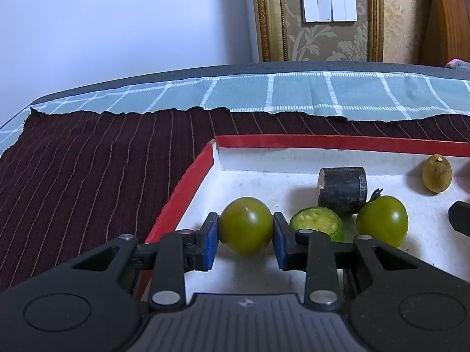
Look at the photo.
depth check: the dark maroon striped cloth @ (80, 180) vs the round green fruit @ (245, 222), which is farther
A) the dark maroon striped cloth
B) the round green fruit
A
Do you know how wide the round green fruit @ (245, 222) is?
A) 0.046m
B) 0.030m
B
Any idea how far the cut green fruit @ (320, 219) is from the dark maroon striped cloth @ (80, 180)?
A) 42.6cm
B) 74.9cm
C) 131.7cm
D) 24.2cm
D
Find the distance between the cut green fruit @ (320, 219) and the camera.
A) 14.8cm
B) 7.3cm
A
